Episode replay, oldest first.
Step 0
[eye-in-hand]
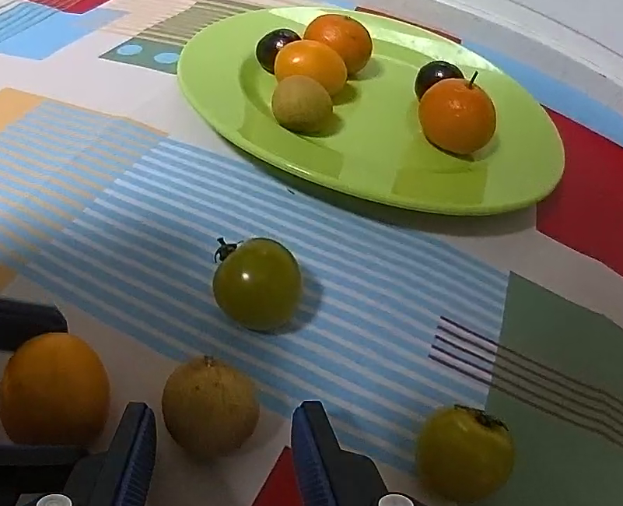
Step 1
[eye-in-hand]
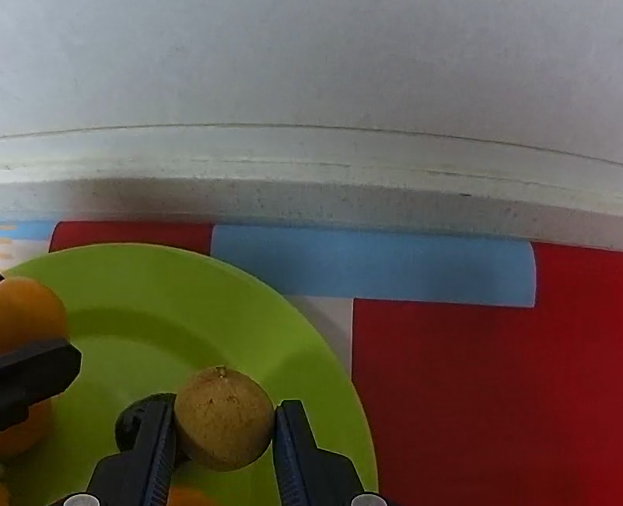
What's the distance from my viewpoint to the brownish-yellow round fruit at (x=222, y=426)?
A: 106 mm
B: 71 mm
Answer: A
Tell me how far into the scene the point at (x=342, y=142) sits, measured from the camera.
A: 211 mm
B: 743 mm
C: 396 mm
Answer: A
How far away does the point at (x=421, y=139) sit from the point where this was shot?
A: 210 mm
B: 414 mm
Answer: A
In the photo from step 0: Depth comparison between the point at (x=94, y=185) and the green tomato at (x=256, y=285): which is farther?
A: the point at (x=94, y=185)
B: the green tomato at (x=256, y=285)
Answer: A
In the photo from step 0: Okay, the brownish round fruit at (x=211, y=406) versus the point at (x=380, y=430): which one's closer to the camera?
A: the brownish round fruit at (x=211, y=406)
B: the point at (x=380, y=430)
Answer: A
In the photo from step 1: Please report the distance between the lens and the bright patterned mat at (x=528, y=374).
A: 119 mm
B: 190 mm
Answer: B
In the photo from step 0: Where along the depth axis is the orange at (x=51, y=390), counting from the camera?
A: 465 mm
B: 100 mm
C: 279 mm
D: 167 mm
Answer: B
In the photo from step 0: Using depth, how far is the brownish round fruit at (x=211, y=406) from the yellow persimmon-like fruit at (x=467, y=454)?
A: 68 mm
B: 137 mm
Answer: A
